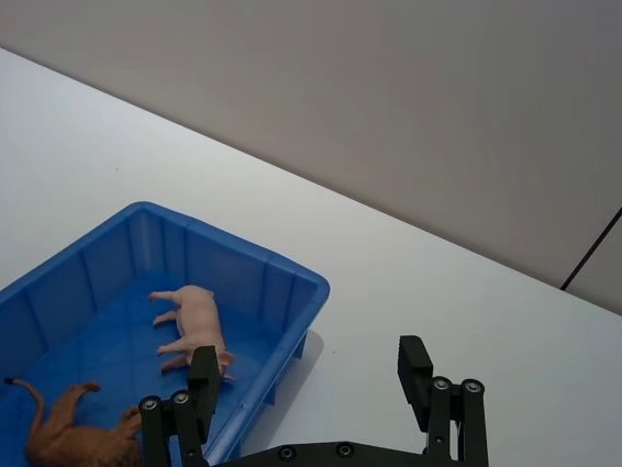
In this image, the depth of the point at column 136, row 229 is roughly 35.1 cm.
In this image, the depth of the point at column 551, row 348 is roughly 39.5 cm.
In this image, the depth of the point at column 298, row 388 is roughly 32.3 cm.
In this image, the depth of the point at column 268, row 387 is roughly 24.6 cm.
